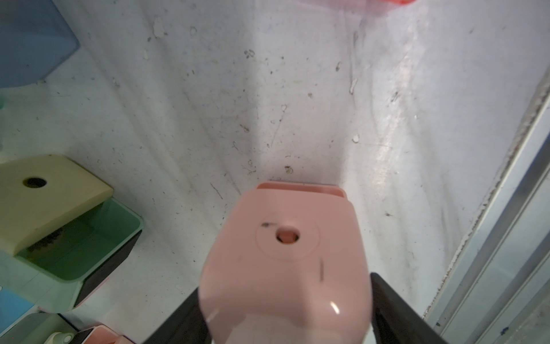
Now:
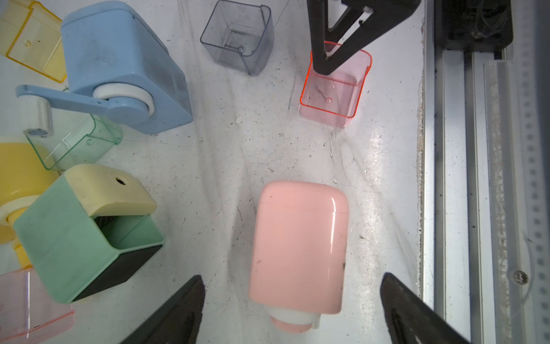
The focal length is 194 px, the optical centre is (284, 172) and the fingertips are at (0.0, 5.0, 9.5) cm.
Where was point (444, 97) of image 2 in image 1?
out of view
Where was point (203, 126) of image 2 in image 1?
[103, 53]
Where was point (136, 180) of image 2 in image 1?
[65, 159]
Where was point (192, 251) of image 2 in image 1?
[179, 230]
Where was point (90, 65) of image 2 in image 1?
out of view
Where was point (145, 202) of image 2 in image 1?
[90, 196]
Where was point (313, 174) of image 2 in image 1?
[316, 130]
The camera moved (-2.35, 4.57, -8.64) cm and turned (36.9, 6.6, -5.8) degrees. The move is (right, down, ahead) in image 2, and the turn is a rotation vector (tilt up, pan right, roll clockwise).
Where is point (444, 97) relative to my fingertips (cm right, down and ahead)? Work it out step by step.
In image 1: out of view, so can't triangulate
Estimated depth ~ 19.3 cm
Right of the camera ~ 15.9 cm
Down from the camera ~ -7.0 cm
Offset = (right, down, depth) - fingertips = (15.9, -7.0, 19.3) - (0.0, 5.0, 9.5) = (15.9, -12.0, 9.8) cm
Between the fingers? no
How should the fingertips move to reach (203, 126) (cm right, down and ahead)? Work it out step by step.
In image 1: (103, 53)
Lens distortion: small
With the camera's turn undone = (103, 53) rotated by (-36.9, -6.6, 5.8) degrees = (102, 169)
Disparity in x = 102 - 203 = -101 px
Pixels from centre = 102 - 284 = -182 px
Depth = (focal length * move right - pixels from centre * move ahead) / disparity = (194 * (-2.35) - (-182) * (-8.64)) / (-101) = (-455.9 - 1572.48) / (-101) = -2028.38 / (-101) = 20.1 cm
Right of the camera ~ -8.5 cm
Down from the camera ~ -4.5 cm
Offset = (right, down, depth) - fingertips = (-8.5, -4.5, 20.1) - (0.0, 5.0, 9.5) = (-8.5, -9.5, 10.6) cm
Between the fingers? no
